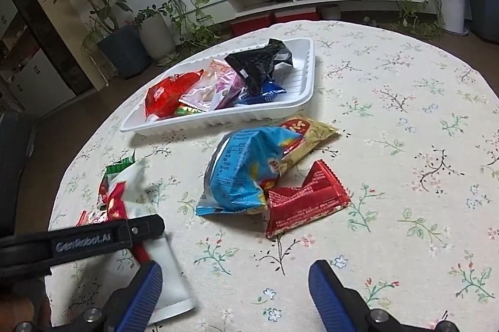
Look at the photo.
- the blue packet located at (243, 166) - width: 5 cm.
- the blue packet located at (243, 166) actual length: 7 cm.
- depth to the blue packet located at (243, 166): 19 cm.
